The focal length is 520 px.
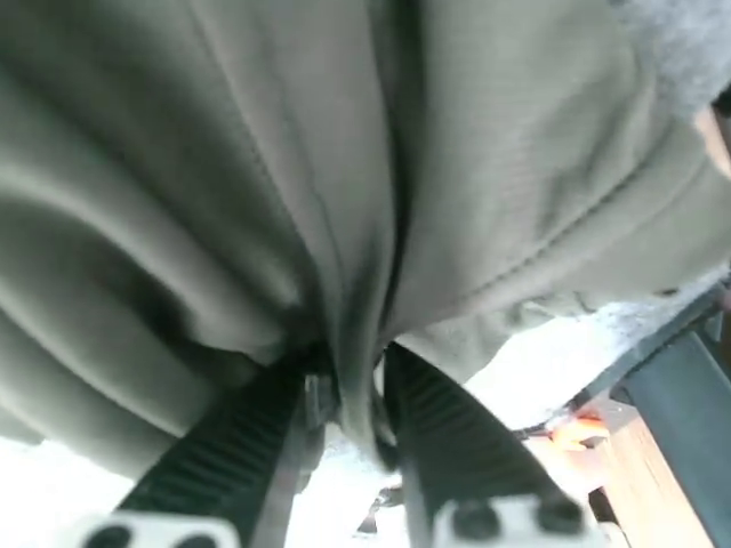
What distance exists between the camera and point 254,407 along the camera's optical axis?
0.346 ft

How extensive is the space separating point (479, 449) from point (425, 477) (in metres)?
0.012

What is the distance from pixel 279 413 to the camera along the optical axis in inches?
4.09

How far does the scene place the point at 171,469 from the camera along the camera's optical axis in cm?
9.0

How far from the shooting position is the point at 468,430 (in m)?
0.098

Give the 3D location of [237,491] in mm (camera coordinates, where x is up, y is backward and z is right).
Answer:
(-36, -86, -20)

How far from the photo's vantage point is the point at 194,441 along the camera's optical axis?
0.313ft

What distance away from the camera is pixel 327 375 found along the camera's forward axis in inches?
4.76

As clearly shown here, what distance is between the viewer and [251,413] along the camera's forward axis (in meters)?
0.104

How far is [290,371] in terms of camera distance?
11.7 cm

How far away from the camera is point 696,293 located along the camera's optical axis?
5.72 inches

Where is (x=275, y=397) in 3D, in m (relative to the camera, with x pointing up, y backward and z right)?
(-0.026, -0.108, -0.017)

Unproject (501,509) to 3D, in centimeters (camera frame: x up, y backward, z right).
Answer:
(-3.7, -8.1, 2.3)

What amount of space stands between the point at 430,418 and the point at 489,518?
0.081ft

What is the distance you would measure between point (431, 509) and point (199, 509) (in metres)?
0.037
